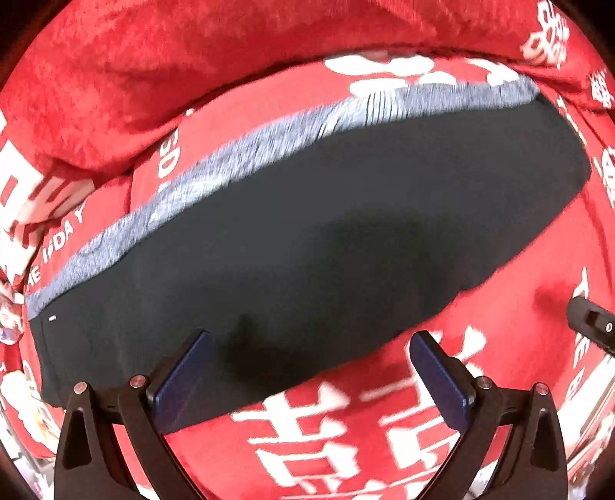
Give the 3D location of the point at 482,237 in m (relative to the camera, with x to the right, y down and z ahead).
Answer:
(0.120, -0.017, 0.132)

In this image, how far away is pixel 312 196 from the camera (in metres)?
0.146

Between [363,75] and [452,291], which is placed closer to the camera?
[452,291]

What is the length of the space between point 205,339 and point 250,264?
0.189ft

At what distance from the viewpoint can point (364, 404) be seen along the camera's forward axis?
5.65 inches

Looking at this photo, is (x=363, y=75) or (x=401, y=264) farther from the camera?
(x=363, y=75)

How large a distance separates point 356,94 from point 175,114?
18.6cm

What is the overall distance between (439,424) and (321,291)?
0.147m

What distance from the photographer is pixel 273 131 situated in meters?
0.158

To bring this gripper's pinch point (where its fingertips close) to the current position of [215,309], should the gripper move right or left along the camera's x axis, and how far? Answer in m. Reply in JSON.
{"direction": "left", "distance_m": 0.059}

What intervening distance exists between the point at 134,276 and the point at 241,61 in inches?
8.26

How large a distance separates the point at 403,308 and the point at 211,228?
0.134 m

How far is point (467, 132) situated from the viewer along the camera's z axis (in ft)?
0.470

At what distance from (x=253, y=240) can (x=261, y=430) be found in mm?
148

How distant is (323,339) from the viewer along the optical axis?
136 millimetres

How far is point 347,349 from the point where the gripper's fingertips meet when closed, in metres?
0.031

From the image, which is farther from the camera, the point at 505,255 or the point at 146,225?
the point at 146,225

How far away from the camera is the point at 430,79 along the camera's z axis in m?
0.165

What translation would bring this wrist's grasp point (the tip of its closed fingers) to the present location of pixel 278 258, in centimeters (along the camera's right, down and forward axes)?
(-1.8, -3.6, 1.2)

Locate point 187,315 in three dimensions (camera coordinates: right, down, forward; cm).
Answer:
(-8.3, 3.7, 14.4)

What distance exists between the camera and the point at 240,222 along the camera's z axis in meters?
0.149

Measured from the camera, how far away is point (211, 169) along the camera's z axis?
0.161m

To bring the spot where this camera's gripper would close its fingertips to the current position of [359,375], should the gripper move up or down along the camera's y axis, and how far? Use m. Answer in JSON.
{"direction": "down", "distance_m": 0.043}

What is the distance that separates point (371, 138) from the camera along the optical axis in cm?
15.0

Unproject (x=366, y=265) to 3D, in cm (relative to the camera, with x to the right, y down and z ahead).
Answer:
(3.4, 0.3, 13.6)
